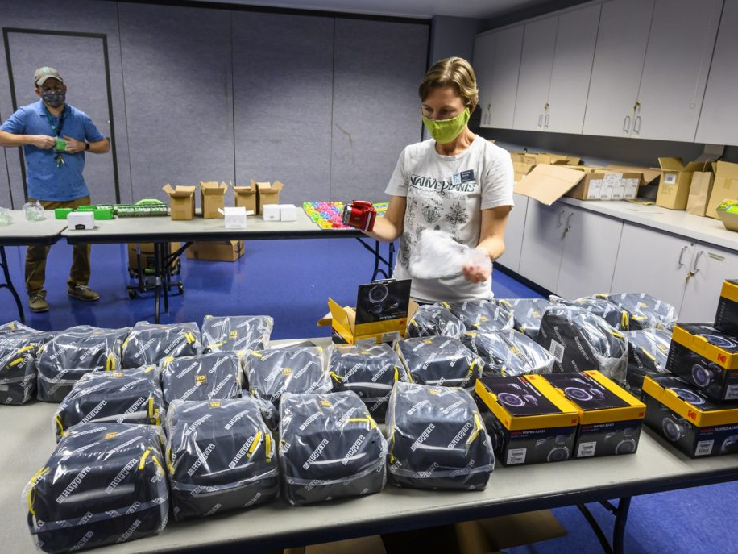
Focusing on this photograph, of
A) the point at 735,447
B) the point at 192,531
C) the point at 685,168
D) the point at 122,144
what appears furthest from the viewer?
the point at 122,144

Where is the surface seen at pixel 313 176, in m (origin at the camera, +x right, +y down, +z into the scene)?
(-0.74, -1.35, 6.69)

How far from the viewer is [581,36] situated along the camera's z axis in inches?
183

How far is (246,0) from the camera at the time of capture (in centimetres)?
582

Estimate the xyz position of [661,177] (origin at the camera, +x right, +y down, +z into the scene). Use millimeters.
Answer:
(2294, -784, 4011)

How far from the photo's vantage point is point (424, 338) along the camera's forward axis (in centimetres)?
152

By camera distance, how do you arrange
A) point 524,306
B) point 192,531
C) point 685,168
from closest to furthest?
point 192,531 < point 524,306 < point 685,168

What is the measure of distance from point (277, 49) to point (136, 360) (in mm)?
5677

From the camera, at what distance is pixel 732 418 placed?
125cm

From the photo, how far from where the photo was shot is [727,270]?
302cm

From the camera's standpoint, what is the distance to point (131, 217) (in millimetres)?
3654

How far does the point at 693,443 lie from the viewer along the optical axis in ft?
4.08

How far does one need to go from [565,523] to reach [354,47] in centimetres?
594

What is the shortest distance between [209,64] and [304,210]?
10.0 ft

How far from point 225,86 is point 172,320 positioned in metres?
3.60

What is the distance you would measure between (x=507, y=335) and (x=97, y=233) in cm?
272

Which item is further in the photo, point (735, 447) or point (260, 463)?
point (735, 447)

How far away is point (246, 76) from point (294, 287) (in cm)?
312

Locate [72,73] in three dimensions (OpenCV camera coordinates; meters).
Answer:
(-3.37, -2.31, 5.58)

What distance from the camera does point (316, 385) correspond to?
125cm

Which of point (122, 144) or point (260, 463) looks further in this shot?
point (122, 144)

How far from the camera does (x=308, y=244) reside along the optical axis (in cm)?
606

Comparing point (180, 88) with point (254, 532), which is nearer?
point (254, 532)
